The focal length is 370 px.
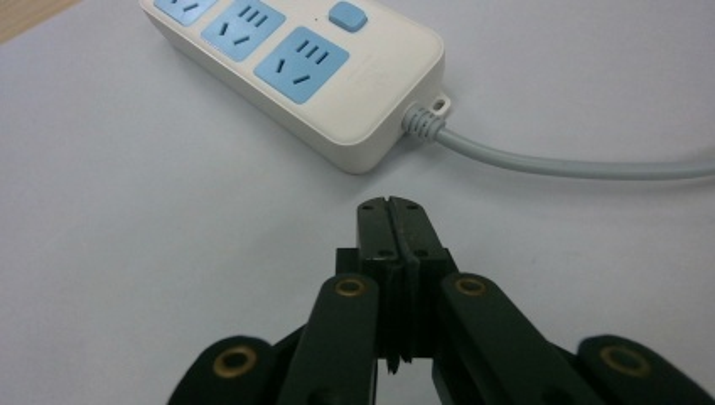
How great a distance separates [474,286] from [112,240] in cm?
18.4

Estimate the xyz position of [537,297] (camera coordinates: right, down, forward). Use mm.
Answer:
(72, 38, 146)

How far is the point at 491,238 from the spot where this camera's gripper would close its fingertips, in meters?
0.07

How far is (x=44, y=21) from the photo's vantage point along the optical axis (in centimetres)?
25.5

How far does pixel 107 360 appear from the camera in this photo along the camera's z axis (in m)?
0.16

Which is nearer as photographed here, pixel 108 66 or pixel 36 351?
pixel 36 351

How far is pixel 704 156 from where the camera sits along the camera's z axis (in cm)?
15.7

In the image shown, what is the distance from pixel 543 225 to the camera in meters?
0.16

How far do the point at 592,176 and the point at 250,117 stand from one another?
0.17 meters

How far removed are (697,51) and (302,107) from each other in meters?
0.19

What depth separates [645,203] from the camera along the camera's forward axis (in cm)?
15.3

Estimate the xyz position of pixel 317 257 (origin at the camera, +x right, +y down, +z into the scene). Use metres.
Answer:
(-0.018, 0.024, 0.165)

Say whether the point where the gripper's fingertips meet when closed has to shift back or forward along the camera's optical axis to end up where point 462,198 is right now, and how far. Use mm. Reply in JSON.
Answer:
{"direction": "forward", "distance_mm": 51}

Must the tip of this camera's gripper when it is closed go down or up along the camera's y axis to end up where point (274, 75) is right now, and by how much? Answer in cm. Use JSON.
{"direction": "up", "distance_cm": 6.6}

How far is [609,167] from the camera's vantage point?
0.14 m

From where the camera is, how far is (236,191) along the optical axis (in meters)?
0.18

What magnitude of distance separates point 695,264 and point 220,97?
9.26 inches

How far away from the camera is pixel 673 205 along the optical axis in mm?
151

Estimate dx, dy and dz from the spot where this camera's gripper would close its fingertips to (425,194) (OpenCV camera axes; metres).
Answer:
(0.022, -0.011, 0.055)

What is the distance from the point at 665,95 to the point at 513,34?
0.249 ft

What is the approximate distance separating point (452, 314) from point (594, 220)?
12.1 centimetres

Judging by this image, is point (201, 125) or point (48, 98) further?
point (48, 98)

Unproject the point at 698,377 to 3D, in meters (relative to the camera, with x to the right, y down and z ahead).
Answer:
(0.121, 0.062, 0.130)

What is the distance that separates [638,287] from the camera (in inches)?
5.60

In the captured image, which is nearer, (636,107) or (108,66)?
(636,107)
